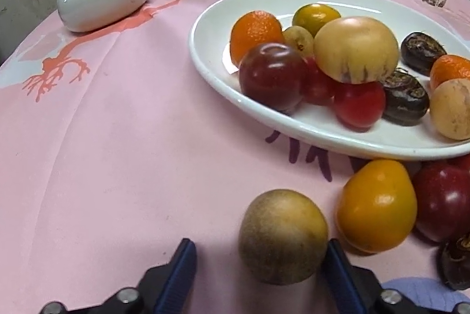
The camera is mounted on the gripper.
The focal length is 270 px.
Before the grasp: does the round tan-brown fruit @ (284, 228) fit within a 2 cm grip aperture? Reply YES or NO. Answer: NO
